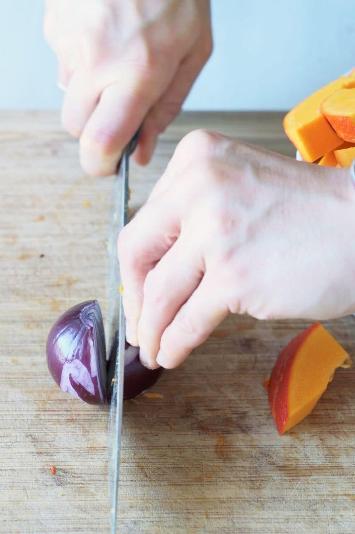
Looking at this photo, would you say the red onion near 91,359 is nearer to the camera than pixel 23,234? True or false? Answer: true
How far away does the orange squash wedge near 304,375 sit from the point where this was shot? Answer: 47.7 centimeters
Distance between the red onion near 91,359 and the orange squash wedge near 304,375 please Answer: 12.6 centimeters
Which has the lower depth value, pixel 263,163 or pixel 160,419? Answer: pixel 263,163
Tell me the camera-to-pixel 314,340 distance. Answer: 49.1 centimeters
